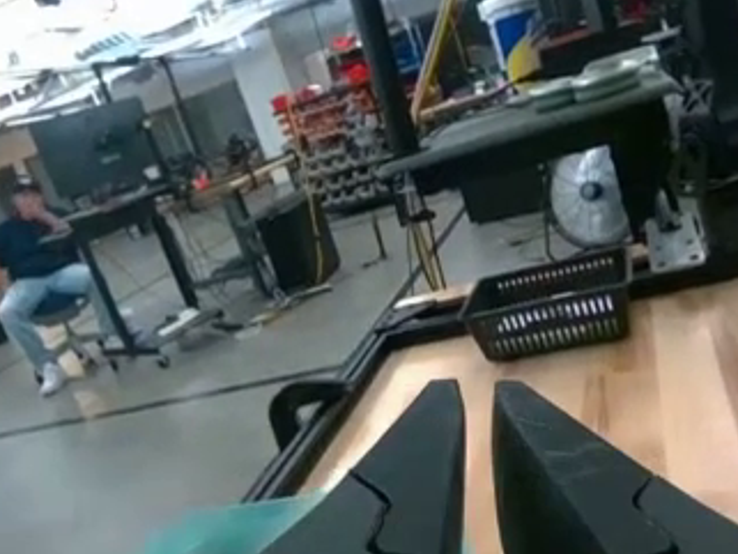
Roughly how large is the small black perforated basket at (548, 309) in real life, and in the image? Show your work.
Actual size ≈ 13.6 cm
Edge pixels: (468, 322), (626, 292)
Size in pixels = √((626 - 468)² + (322 - 292)²) = 161 px
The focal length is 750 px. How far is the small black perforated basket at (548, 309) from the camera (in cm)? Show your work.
Distance from the camera = focal length × actual size / size in pixels = 750 × 13.6 / 161 = 63.4 cm
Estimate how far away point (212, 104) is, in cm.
501.2
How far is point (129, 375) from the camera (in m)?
4.117
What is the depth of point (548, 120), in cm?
106.6
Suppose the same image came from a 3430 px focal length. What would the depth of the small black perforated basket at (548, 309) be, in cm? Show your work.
Distance from the camera = focal length × actual size / size in pixels = 3430 × 13.6 / 161 = 289.7 cm
